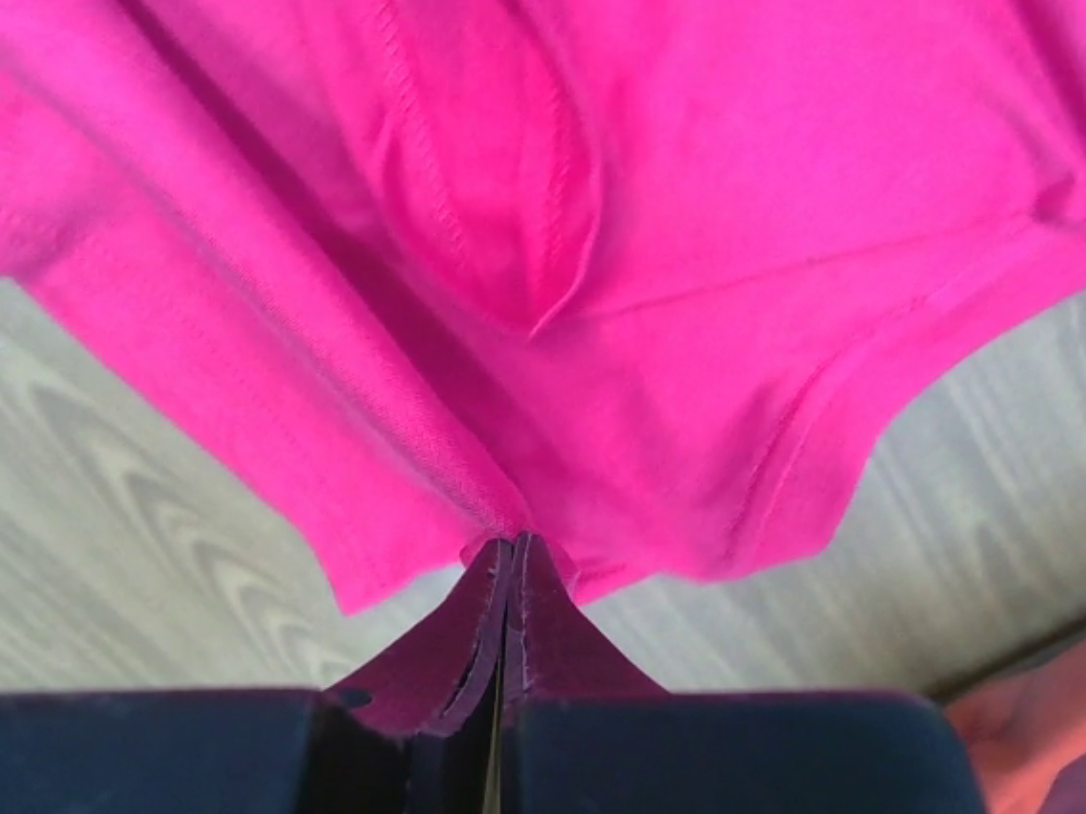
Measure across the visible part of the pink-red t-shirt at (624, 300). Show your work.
Actual span: about 28.3 cm
Opposite edges: (37, 300), (1060, 300)
Span in the image = 1060 - 37 = 1023 px
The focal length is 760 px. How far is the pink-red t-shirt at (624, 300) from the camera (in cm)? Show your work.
Depth = focal length * actual span / span in the image = 760 * 28.3 / 1023 = 21.0 cm
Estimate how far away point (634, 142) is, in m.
0.188
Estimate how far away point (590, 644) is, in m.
0.091
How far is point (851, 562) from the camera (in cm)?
25.0
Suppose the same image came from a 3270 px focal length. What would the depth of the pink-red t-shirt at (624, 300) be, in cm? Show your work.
Depth = focal length * actual span / span in the image = 3270 * 28.3 / 1023 = 90.5 cm
